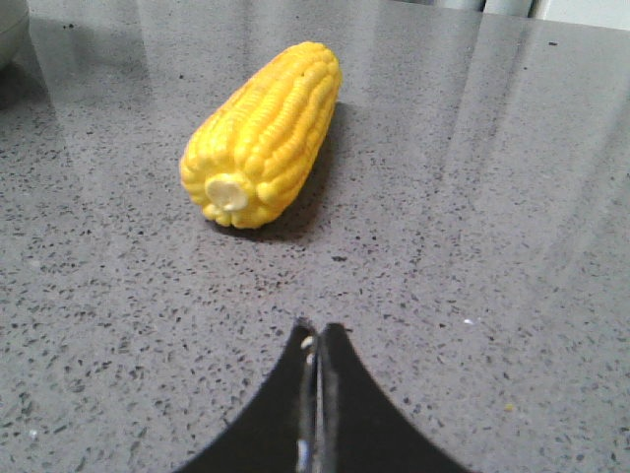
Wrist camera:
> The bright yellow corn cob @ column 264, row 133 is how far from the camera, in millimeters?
199 mm or so.
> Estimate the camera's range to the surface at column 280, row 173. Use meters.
Close to 0.197 m.
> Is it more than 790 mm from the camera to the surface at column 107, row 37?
No.
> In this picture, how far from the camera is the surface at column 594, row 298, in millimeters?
The surface at column 594, row 298 sits about 201 mm away.
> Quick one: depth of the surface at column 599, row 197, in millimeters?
Depth: 266 mm.
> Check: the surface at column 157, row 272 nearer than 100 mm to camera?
No.
